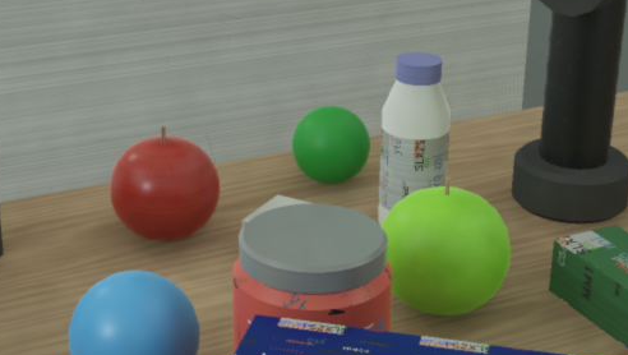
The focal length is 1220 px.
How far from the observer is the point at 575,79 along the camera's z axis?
0.81 metres

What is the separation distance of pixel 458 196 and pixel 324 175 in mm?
183

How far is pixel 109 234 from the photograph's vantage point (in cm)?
81.3

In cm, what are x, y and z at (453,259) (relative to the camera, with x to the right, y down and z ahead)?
(7.8, 4.6, 68.1)

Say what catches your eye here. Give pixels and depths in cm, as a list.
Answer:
- ball [331, 144]: 85.9 cm

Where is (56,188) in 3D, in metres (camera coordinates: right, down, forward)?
(-0.235, 0.010, 1.121)

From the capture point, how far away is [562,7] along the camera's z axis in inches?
31.07

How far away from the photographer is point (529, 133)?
0.99m

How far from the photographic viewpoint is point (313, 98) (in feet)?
3.97

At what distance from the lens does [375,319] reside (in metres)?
0.59

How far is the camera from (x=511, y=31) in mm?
1292

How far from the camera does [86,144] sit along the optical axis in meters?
1.12
